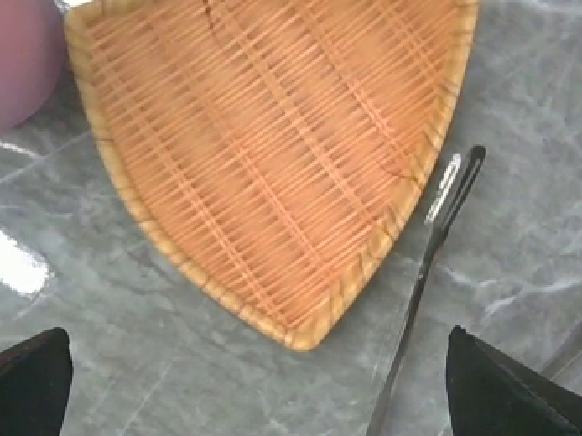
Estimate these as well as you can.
Query: Depth reading at pixel column 544, row 193, in centimeters? Number only.
Result: 42.3
Query: Depth reading at pixel column 433, row 188, in centimeters? Number only.
Result: 41.8
Query: Depth reading at pixel column 57, row 22, in centimeters? Number only.
Result: 39.6
Query: Depth reading at pixel column 192, row 240, in centimeters? Number only.
Result: 39.1
Query: Depth reading at pixel column 569, row 351, in centimeters? Number only.
Result: 42.2
Query: Depth reading at pixel column 299, row 89, in centimeters? Number only.
Result: 40.4
